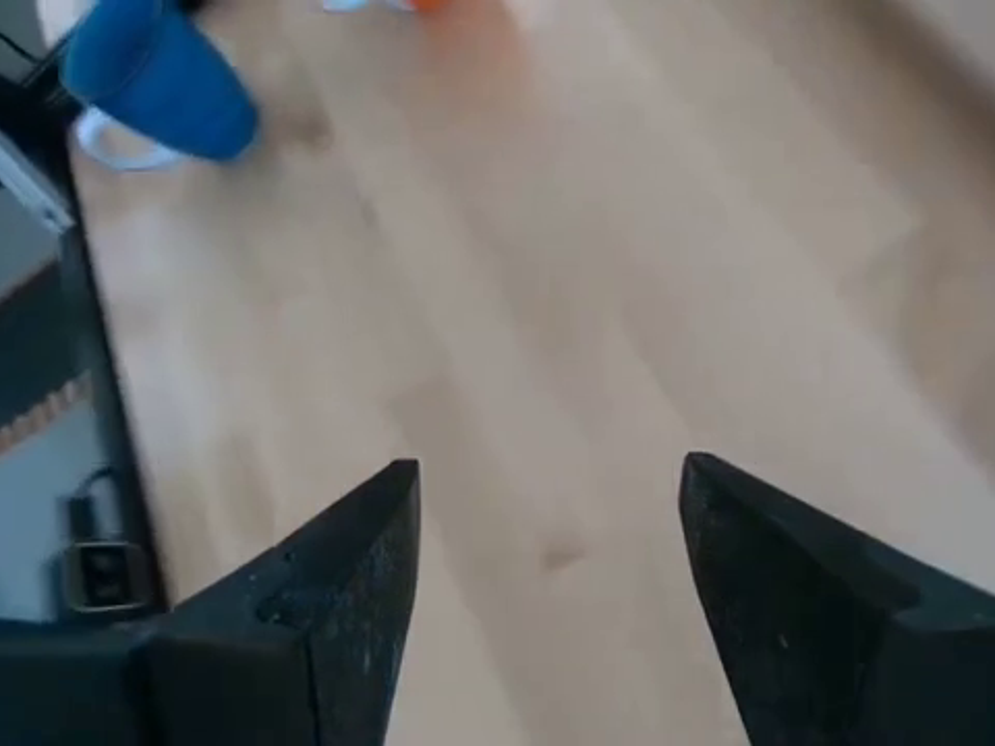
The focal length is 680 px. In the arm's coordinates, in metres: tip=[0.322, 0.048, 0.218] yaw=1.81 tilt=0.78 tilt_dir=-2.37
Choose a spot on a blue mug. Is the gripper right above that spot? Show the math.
Blue mug: pixel (154, 81)
Going straight down, the gripper lands at: (735, 547)
Error right in the image ≈ -0.308 m
Error up in the image ≈ 0.285 m
Image right, in the arm's axes = (cos(yaw), sin(yaw)) = (cos(1.81), sin(1.81)) = (-0.237, 0.972)
Image up, in the arm's axes = (-sin(yaw), cos(yaw)) = (-0.972, -0.237)
Move = error right × image right + error up × image up = -0.308 × (-0.237, 0.972) + 0.285 × (-0.972, -0.237) = (-0.204, -0.367) m
New position = tip + move = (0.322, 0.048) + (-0.204, -0.367) = (0.118, -0.319) m
Distance to move = √((-0.204)² + (-0.367)²) = 0.420 m
Lined up (within 0.02 m)? 0.420 ≥ 0.02, so no
